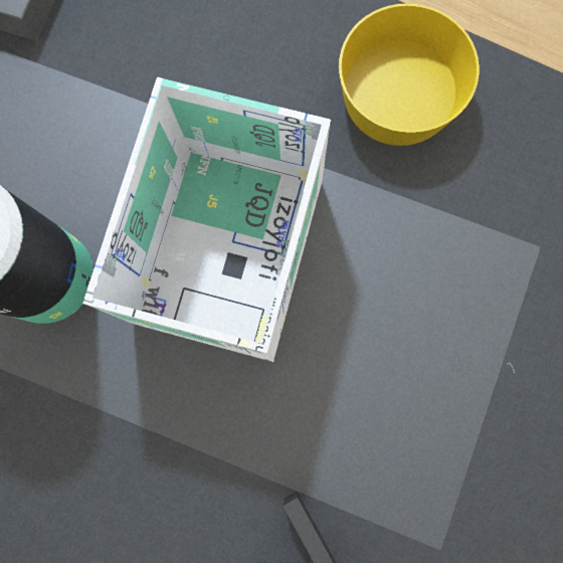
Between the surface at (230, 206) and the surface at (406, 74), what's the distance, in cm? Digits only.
16.1

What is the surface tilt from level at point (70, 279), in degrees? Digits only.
90

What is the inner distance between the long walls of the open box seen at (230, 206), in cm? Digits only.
9.2

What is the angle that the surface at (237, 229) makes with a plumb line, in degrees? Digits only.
90

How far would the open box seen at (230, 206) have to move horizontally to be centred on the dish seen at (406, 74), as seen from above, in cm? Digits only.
17.1

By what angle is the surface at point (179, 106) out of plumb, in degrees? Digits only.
0

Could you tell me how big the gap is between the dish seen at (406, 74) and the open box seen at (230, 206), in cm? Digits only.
4.2

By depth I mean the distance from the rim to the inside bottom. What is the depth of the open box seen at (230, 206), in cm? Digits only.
9.8

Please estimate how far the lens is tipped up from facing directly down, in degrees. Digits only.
10

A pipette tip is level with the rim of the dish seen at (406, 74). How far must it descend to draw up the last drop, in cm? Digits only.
3.3

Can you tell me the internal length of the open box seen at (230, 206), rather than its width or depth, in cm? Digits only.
12.5

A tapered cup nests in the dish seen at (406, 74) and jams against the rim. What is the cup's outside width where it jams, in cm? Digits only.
9.1

